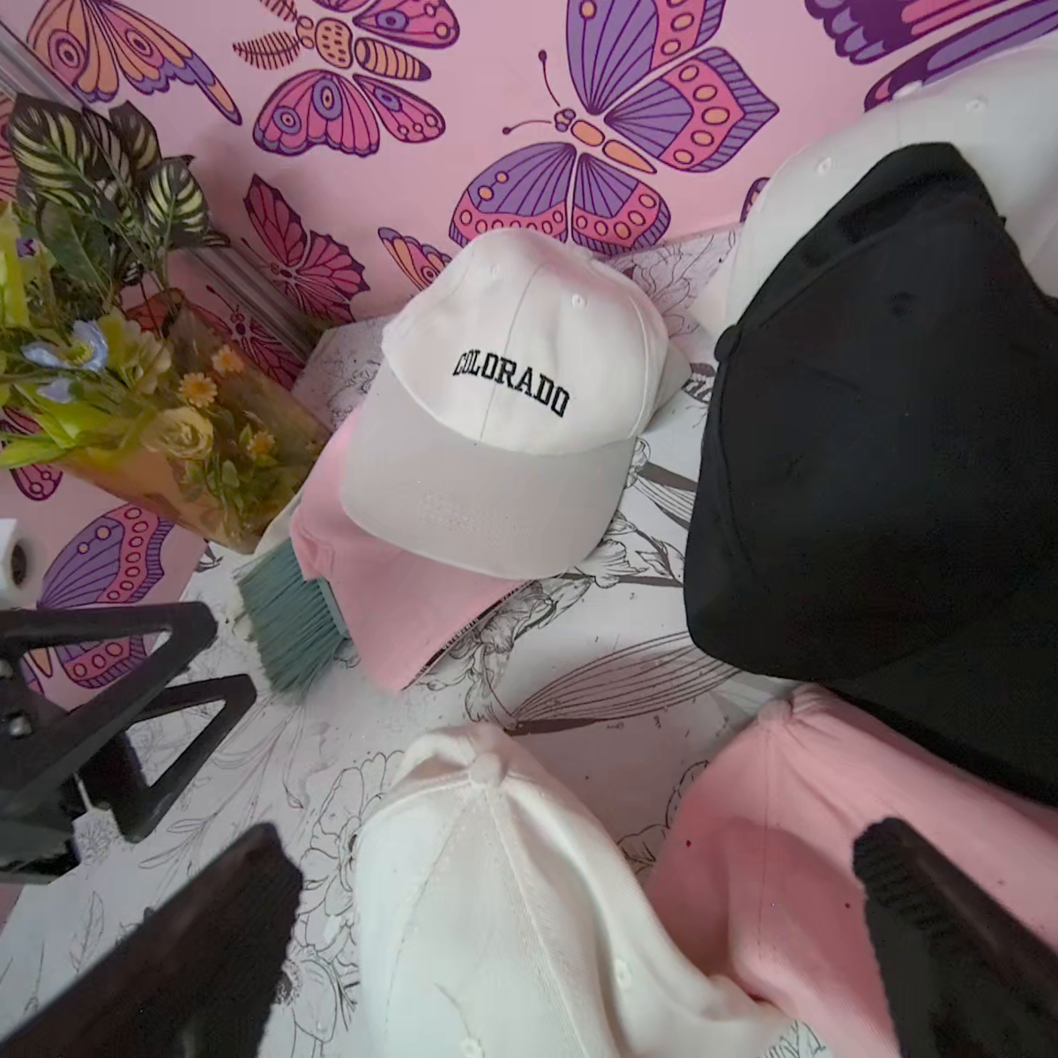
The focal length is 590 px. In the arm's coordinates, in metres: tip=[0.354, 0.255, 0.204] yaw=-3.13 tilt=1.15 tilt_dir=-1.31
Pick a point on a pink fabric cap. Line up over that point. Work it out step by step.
Pink fabric cap: pixel (407, 600)
Going straight down, the gripper lands at: (787, 922)
Offset right in the image ≈ -0.195 m
Offset up in the image ≈ 0.160 m
Image right, in the arm's axes = (cos(yaw), sin(yaw)) = (cos(-3.13), sin(-3.13)) = (-1.000, -0.012)
Image up, in the arm's axes = (-sin(yaw), cos(yaw)) = (0.012, -1.000)
Move = offset right × image right + offset up × image up = -0.195 × (-1.000, -0.012) + 0.160 × (0.012, -1.000) = (0.197, -0.158) m
Goal = tip + move = (0.354, 0.255) + (0.197, -0.158) = (0.551, 0.097) m
Length of the move = √(0.197² + (-0.158)²) = 0.253 m
Lined up already (within 0.02 m)? 0.253 ≥ 0.02, so no
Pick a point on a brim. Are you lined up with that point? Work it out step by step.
Brim: pixel (495, 512)
Going straight down, the gripper lands at: (787, 922)
Offset right in the image ≈ -0.125 m
Offset up in the image ≈ 0.191 m
Image right, in the arm's axes = (cos(yaw), sin(yaw)) = (cos(-3.13), sin(-3.13)) = (-1.000, -0.012)
Image up, in the arm's axes = (-sin(yaw), cos(yaw)) = (0.012, -1.000)
Move = offset right × image right + offset up × image up = -0.125 × (-1.000, -0.012) + 0.191 × (0.012, -1.000) = (0.127, -0.190) m
Goal = tip + move = (0.354, 0.255) + (0.127, -0.190) = (0.481, 0.065) m
Length of the move = √(0.127² + (-0.190)²) = 0.229 m
Lined up (within 0.02 m)? 0.229 ≥ 0.02, so no
